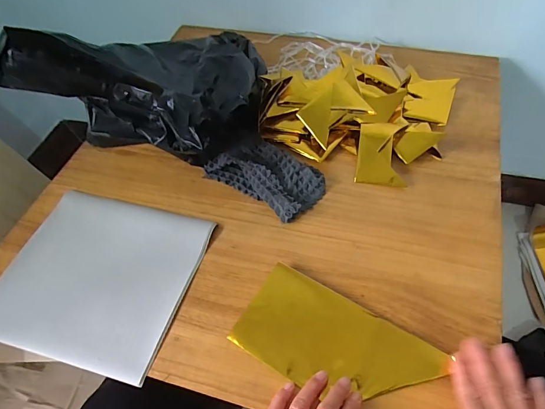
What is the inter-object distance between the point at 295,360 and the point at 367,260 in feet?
0.487

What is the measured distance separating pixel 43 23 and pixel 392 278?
128.2 cm

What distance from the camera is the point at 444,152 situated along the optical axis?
50.0cm

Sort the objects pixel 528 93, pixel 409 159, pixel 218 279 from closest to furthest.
pixel 218 279 → pixel 409 159 → pixel 528 93

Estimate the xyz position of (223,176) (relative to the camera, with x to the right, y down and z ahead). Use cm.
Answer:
(-7.0, -4.2, 54.0)

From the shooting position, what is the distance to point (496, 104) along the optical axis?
1.760ft

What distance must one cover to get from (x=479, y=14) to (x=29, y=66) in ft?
2.860

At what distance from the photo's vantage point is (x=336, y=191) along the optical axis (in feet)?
1.631

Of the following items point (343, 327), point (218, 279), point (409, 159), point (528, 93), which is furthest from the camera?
point (528, 93)

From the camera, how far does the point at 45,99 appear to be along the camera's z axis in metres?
1.255

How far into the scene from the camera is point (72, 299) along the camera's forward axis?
1.536ft

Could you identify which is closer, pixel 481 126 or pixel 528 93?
pixel 481 126

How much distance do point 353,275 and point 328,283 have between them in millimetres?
34

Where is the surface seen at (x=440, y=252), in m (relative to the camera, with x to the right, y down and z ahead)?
(0.214, 0.060, 0.411)

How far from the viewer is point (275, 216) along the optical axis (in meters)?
0.487

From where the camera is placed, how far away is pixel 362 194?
1.591 feet

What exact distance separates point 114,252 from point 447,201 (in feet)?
1.501

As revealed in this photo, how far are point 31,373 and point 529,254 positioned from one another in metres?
1.271

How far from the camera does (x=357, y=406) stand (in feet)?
1.088

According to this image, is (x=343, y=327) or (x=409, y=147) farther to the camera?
(x=409, y=147)

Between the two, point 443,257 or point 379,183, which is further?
point 379,183

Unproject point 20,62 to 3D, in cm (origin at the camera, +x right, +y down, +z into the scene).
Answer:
(-31.1, -17.7, 48.4)

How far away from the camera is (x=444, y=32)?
0.808m
